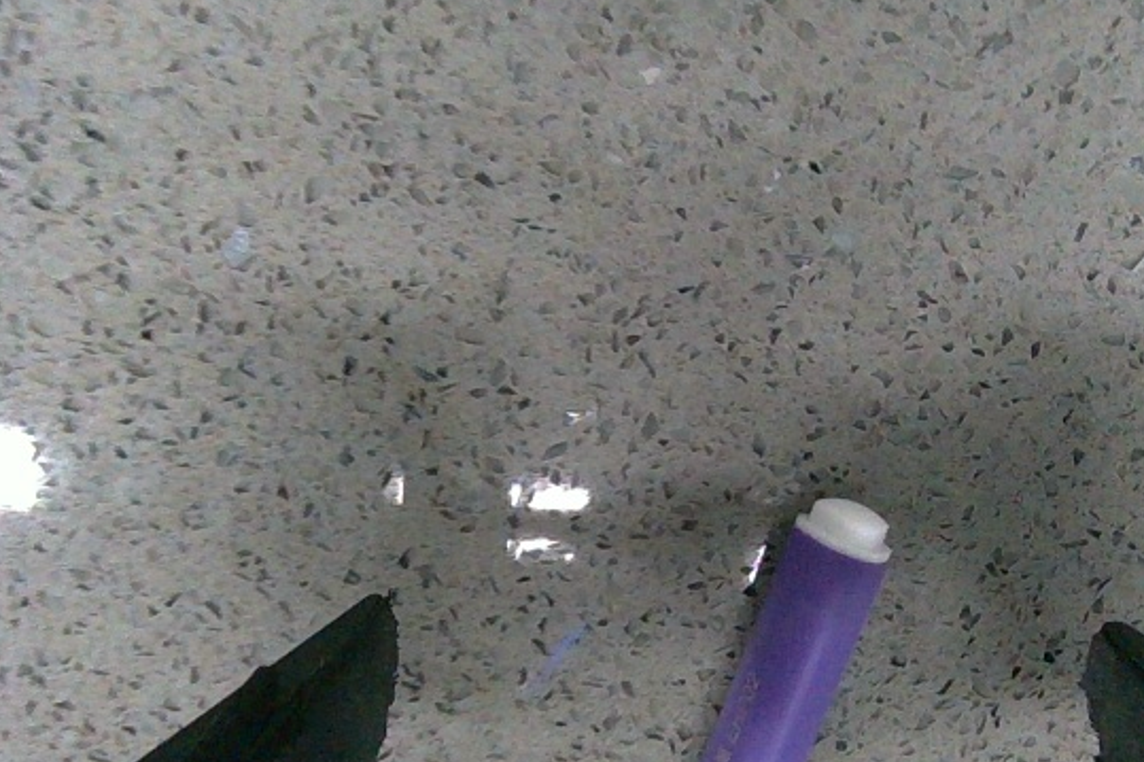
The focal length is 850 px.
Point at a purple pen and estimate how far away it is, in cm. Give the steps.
Pixel: (830, 572)
Edge pixels: (722, 713), (810, 751)
Apparent span = sqrt((810 - 722)^2 + (751 - 713)^2) = 96 px
True span: about 1.4 cm
Depth = focal length * true span / apparent span = 850 * 1.4 / 96 = 12.4 cm
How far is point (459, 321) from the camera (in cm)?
12.8
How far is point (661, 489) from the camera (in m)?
0.133
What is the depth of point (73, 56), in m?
0.121
